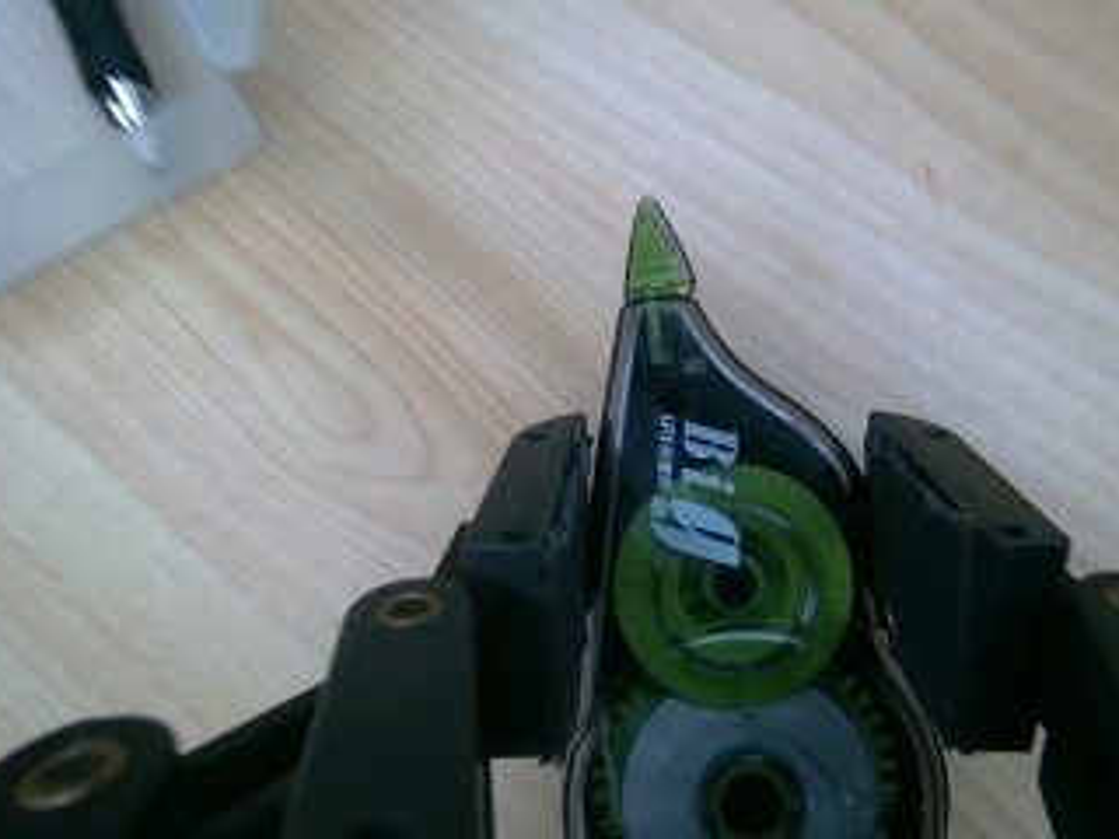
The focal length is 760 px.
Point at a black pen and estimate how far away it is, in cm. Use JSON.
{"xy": [110, 61], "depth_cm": 14.0}
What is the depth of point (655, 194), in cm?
14.7
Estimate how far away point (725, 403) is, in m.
0.091
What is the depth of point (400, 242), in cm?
14.6
